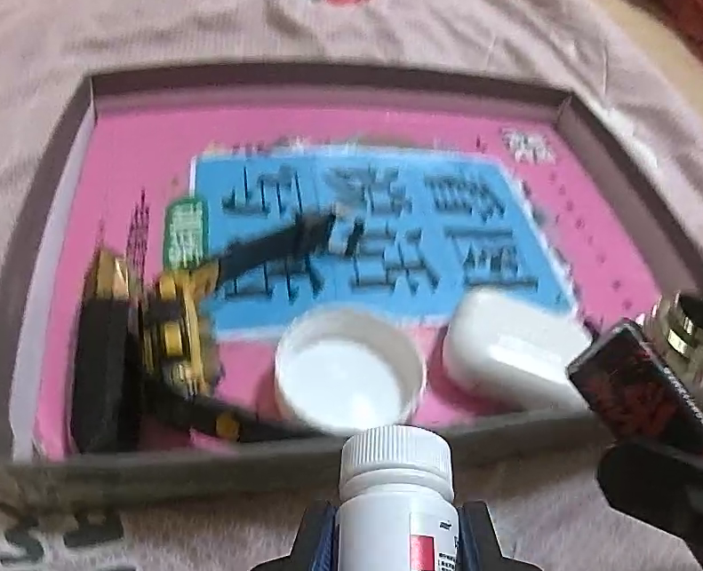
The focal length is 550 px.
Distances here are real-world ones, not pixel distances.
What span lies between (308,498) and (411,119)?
23.1cm

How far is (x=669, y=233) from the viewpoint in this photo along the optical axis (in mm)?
259

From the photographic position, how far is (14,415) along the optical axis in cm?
15.5

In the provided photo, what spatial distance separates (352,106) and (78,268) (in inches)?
7.25

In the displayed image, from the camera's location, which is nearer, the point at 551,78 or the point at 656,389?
the point at 656,389

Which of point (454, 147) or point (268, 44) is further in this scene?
point (268, 44)

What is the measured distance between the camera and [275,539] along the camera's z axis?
165 mm

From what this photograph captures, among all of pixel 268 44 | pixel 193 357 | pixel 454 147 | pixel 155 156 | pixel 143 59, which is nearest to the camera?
pixel 193 357

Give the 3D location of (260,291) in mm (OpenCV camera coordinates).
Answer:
(-36, 2, 218)

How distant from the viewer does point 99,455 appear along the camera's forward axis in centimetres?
14.5

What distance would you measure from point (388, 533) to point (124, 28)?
1.306 feet

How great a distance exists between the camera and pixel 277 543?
164 millimetres

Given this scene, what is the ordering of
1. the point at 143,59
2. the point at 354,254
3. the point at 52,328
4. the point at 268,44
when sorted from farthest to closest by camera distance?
the point at 268,44 > the point at 143,59 > the point at 354,254 > the point at 52,328

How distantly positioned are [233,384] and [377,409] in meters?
0.05

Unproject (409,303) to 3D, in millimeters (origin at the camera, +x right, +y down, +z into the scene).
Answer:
(24, 7, 224)

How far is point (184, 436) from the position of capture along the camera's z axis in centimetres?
16.8

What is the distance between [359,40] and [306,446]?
337 millimetres

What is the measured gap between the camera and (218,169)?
0.27 meters

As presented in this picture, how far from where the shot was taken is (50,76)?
0.31 metres

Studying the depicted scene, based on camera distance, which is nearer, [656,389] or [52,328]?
[656,389]

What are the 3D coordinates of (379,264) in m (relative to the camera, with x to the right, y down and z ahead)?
(0.012, -0.009, 0.236)

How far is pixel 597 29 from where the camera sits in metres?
0.47

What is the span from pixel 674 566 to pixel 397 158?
240 millimetres
